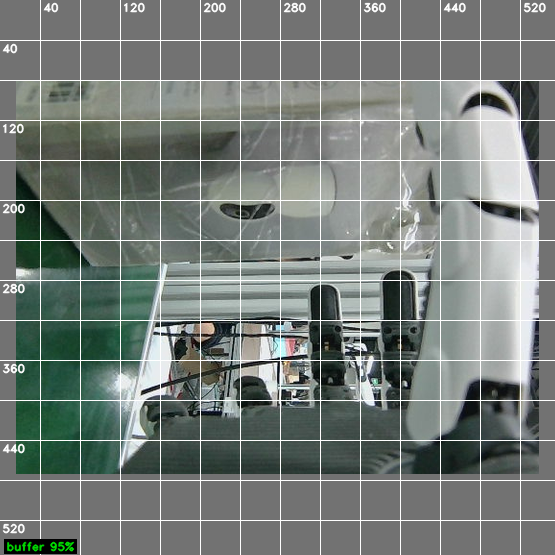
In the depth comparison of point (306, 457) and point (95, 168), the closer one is point (306, 457).
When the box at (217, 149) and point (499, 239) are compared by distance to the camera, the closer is point (499, 239).
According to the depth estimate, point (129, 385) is 25.4cm from the camera.
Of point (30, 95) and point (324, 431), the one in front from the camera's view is point (324, 431).
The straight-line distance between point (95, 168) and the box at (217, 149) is 4.3cm.
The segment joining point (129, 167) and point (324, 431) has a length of 10.5cm.
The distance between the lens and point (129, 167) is 14.6cm.
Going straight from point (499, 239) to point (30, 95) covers 13.8cm.
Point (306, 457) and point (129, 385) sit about 19.8cm from each other.
